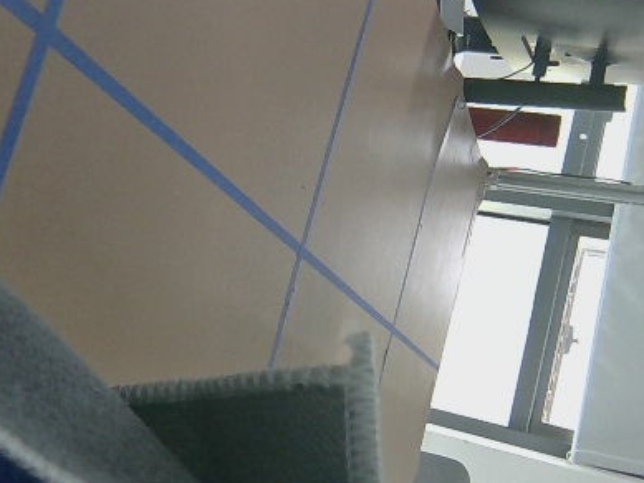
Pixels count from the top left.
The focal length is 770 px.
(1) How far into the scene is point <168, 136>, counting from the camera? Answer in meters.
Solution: 0.50
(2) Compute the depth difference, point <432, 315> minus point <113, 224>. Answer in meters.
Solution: 0.88
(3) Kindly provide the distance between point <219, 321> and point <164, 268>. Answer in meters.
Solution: 0.10
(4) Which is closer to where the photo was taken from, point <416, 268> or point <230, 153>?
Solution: point <230, 153>
